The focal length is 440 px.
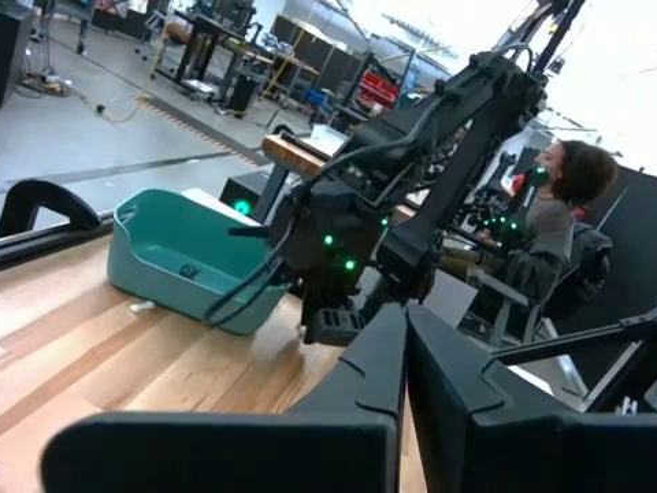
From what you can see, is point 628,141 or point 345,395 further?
point 628,141

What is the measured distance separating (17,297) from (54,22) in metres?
6.234

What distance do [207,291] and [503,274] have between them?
5.593 feet

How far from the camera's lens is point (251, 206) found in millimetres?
2214

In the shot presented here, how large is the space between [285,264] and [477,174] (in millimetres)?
292

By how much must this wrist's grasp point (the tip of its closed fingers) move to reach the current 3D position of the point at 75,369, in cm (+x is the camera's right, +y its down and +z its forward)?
(-22.9, 8.2, 27.8)

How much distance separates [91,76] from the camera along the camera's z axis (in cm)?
458.4

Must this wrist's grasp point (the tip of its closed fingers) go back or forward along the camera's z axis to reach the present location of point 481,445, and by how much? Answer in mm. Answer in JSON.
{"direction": "back", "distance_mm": 54}

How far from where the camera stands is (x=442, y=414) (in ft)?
0.225

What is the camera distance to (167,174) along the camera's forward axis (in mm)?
3293

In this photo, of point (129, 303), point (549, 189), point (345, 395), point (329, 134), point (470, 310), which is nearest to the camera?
point (345, 395)

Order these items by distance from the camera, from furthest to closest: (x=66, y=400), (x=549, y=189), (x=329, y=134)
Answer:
(x=329, y=134)
(x=549, y=189)
(x=66, y=400)

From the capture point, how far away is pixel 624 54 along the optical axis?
13.076 ft

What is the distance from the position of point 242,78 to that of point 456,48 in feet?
7.982

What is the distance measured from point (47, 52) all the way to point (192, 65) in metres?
1.756

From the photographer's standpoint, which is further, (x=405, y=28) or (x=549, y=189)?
(x=405, y=28)

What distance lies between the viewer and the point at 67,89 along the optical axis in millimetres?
3811

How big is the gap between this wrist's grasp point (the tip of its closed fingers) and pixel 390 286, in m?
0.534

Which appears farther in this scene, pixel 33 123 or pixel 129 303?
pixel 33 123

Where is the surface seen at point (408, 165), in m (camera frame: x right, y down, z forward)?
(0.077, -0.077, 0.418)

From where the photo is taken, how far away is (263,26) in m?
4.926

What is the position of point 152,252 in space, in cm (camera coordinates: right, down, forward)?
(-22.5, 0.8, 59.4)

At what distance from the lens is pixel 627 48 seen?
3.942 m

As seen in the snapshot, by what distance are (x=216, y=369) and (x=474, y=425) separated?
43.7 centimetres

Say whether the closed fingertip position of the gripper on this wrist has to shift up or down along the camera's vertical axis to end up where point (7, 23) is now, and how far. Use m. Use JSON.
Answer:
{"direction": "up", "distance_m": 1.347}

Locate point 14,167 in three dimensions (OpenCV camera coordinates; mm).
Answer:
(-1631, -410, 2451)

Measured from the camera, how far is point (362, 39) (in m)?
4.654
